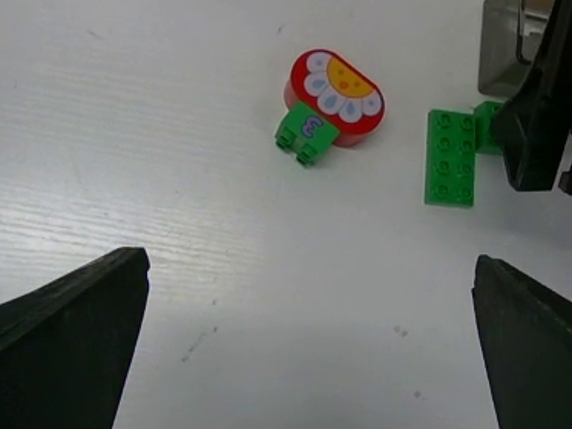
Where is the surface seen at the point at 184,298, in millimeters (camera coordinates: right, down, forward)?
(-60, 50, 366)

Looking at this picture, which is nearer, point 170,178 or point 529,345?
point 529,345

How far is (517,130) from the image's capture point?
0.316 meters

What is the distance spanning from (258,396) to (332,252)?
98 mm

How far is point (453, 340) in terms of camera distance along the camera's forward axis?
15.08 inches

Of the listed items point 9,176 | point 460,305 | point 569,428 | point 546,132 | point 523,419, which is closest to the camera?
point 569,428

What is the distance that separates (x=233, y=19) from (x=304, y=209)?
0.436ft

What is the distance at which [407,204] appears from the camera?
39.1cm

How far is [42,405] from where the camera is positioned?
4.01 inches

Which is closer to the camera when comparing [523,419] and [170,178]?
[523,419]

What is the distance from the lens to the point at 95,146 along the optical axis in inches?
14.63

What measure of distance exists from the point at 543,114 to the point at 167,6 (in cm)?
24.5

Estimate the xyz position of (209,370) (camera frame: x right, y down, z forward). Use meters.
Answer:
(-0.045, 0.092, 0.362)

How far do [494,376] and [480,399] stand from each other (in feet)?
0.915

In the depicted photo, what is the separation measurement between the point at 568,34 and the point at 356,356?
0.730 feet

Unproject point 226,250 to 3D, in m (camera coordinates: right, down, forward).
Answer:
(-0.036, 0.022, 0.373)

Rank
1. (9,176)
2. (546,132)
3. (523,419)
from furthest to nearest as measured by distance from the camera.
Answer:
(9,176), (546,132), (523,419)

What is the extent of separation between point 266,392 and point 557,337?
293 millimetres

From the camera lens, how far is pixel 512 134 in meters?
0.323

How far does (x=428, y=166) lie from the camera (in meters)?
0.393

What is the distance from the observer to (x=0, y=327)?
96mm

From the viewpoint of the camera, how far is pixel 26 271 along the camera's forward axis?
1.172 ft

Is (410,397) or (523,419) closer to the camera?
(523,419)
